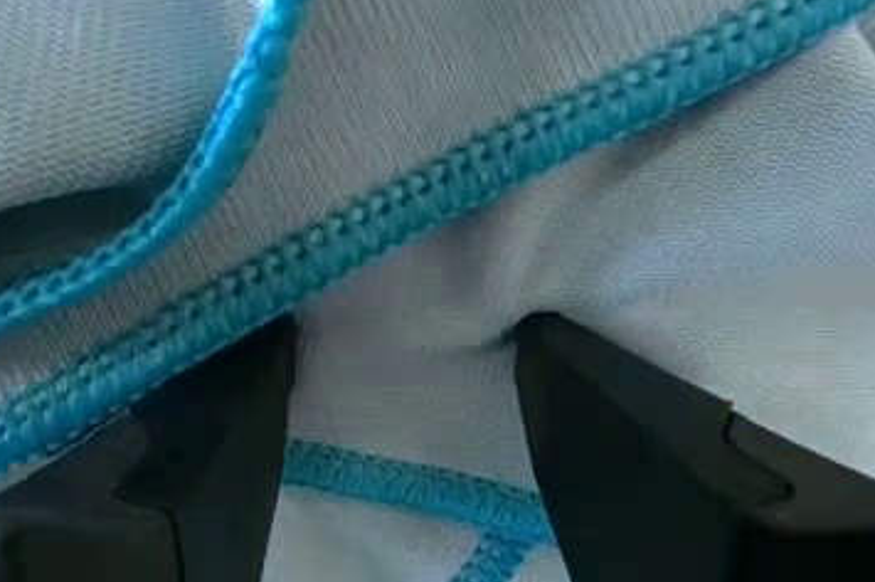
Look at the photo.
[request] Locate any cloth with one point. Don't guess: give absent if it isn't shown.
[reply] (x=402, y=346)
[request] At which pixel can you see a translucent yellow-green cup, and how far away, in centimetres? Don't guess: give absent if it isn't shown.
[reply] absent
